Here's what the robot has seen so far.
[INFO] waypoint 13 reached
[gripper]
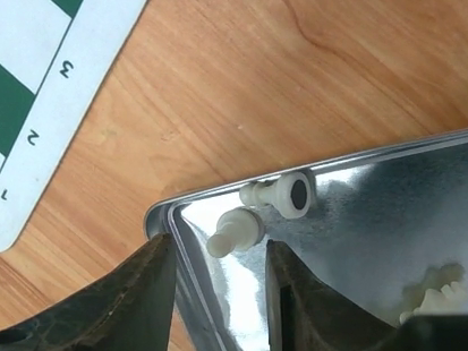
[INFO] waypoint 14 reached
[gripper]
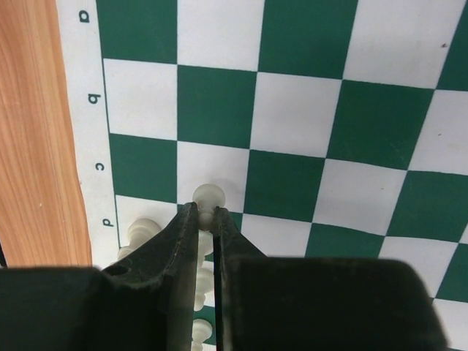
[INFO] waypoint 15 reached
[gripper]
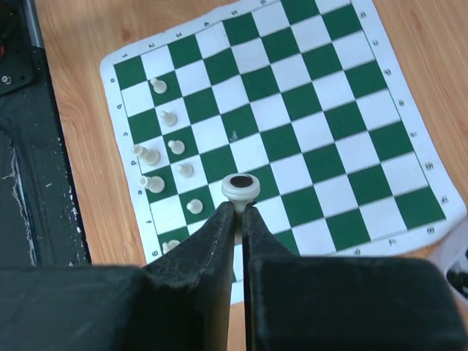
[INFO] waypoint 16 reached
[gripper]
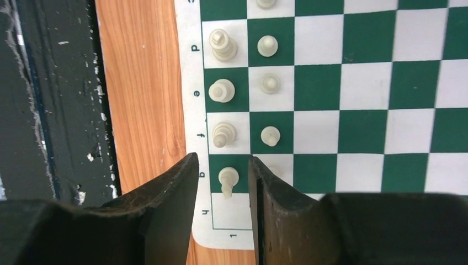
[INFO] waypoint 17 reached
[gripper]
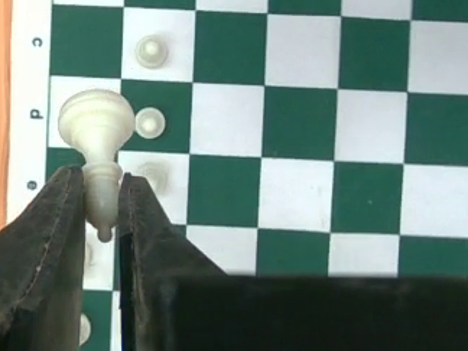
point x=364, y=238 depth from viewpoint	0.343 metres
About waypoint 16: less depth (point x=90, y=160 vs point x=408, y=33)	point x=408, y=33
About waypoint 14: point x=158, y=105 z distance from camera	0.152 metres
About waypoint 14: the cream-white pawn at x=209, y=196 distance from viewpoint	0.160 metres
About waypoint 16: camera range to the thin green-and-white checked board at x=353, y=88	0.190 metres
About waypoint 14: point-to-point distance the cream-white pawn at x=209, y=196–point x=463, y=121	0.119 metres
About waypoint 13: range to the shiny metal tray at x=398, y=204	0.158 metres
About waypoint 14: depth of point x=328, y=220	0.168 metres
